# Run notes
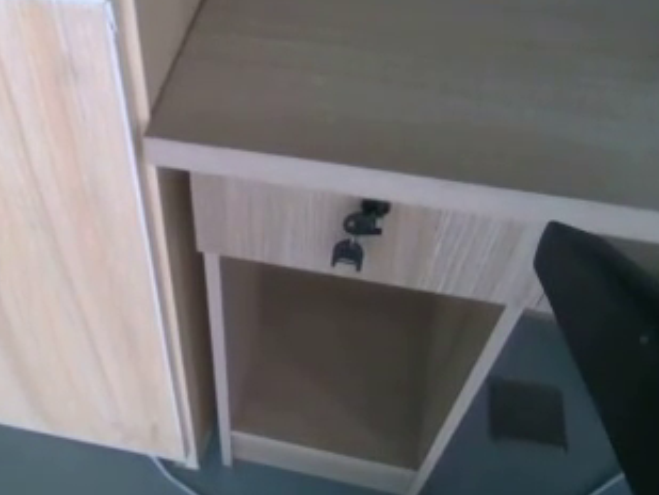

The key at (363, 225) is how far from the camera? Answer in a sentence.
The z-distance from the camera to the key at (363, 225) is 53.9 cm.
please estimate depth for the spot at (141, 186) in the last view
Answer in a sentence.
The range from the camera to the spot at (141, 186) in the last view is 54.1 cm.
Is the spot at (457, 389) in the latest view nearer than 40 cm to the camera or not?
No
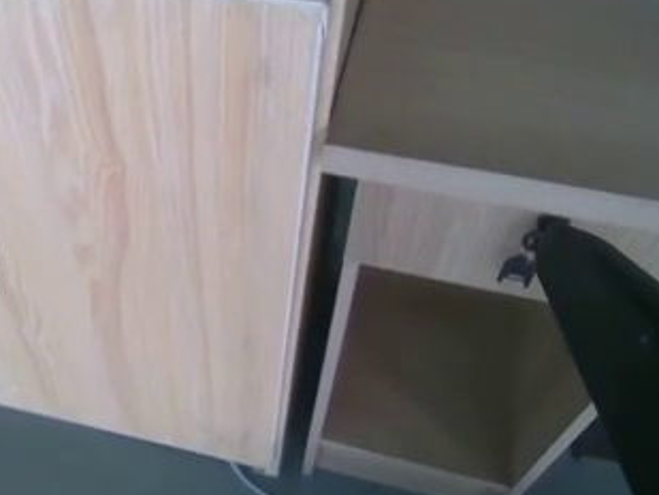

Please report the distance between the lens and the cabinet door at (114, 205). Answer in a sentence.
From the lens, the cabinet door at (114, 205) is about 59.2 cm away.
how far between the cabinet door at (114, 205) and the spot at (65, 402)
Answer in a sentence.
Taking depth into account, the cabinet door at (114, 205) and the spot at (65, 402) are 43.7 cm apart.
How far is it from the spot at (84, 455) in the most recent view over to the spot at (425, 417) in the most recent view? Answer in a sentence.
The Euclidean distance from the spot at (84, 455) in the most recent view to the spot at (425, 417) in the most recent view measures 51.6 cm.
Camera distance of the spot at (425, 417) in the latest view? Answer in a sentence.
The estimated depth of the spot at (425, 417) in the latest view from the camera is 102.1 cm.
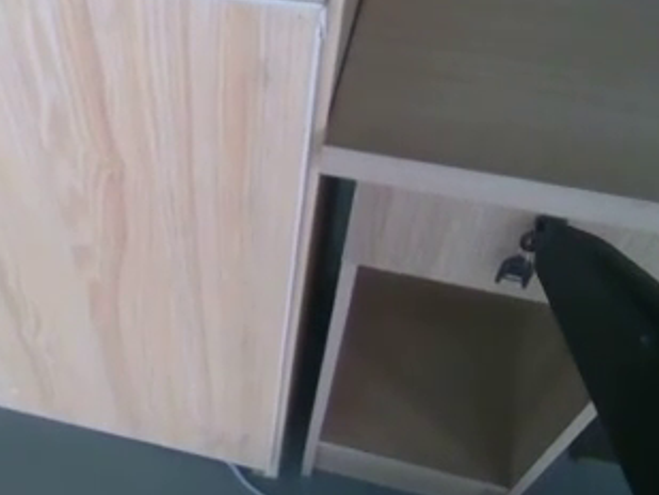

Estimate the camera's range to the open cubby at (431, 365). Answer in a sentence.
The photo places the open cubby at (431, 365) at a depth of 107.6 cm.
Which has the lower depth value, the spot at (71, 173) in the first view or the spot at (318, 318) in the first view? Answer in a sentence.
Between the spot at (71, 173) in the first view and the spot at (318, 318) in the first view, the one more in the foreground is the spot at (71, 173) in the first view.
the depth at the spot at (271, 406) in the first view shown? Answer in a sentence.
The distance between the camera and the spot at (271, 406) in the first view shown comes out to 99.5 cm.
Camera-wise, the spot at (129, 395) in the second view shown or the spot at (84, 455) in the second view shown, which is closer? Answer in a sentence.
Between the spot at (129, 395) in the second view shown and the spot at (84, 455) in the second view shown, the one that comes first in depth is the spot at (129, 395) in the second view shown.
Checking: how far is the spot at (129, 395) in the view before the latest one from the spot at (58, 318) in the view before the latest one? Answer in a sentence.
Measured in 3D, the distance from the spot at (129, 395) in the view before the latest one to the spot at (58, 318) in the view before the latest one is 16.5 cm.
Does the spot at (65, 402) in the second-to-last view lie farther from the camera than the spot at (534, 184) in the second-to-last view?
Yes
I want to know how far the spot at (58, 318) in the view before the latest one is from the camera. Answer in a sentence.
The distance between the camera and the spot at (58, 318) in the view before the latest one comes out to 74.9 cm.
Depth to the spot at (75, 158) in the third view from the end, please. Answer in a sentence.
The distance between the lens and the spot at (75, 158) in the third view from the end is 52.4 cm.
